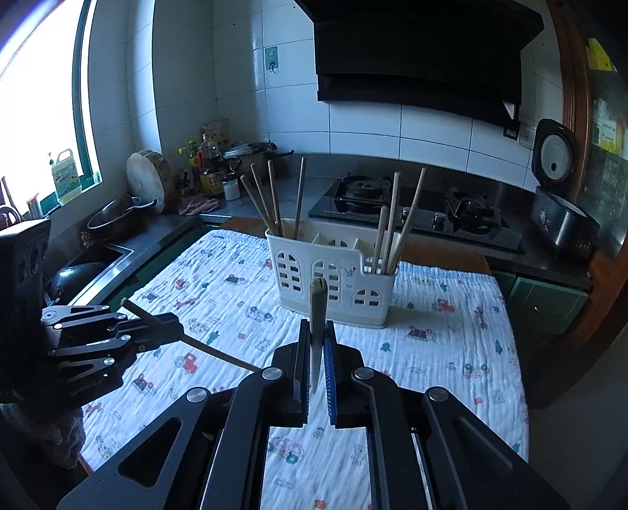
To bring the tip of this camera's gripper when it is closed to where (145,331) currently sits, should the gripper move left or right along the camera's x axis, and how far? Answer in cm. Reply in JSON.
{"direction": "left", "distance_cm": 12.1}

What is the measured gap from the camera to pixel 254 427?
5.5cm

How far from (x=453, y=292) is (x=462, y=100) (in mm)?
840

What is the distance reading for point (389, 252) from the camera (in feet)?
0.982

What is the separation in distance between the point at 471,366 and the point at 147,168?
115.6cm

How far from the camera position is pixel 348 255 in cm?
31.2

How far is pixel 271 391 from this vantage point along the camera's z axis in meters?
0.072

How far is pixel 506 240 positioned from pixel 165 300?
1006 mm

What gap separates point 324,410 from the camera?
10.58 inches

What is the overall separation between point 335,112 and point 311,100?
5.36 inches

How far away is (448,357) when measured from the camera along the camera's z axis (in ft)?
1.036

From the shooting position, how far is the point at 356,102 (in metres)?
0.895

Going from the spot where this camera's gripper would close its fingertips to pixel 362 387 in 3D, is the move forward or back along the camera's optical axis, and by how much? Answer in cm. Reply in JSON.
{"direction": "back", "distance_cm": 5.4}

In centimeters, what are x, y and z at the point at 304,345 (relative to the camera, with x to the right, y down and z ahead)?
(-0.4, 3.3, 9.8)

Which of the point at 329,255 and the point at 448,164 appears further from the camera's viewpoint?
the point at 448,164

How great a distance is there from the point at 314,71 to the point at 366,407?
1.234 meters

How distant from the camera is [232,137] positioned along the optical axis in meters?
1.185

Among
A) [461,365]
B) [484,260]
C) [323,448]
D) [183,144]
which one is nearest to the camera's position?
[323,448]

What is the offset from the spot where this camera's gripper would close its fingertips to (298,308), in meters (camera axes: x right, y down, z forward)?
(-0.027, 0.034, 0.284)

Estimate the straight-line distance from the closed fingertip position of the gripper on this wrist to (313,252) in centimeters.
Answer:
20.8

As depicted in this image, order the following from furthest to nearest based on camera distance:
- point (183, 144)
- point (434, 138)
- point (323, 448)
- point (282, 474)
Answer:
point (183, 144)
point (434, 138)
point (323, 448)
point (282, 474)

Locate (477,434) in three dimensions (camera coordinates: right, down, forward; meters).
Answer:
(0.047, 0.048, 0.045)

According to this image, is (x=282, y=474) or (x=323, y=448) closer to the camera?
(x=282, y=474)

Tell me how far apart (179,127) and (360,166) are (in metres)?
0.911

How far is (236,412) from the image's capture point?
0.195 feet

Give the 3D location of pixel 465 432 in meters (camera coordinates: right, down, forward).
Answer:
(0.045, 0.049, 0.049)

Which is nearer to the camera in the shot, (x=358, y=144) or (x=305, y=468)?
(x=305, y=468)
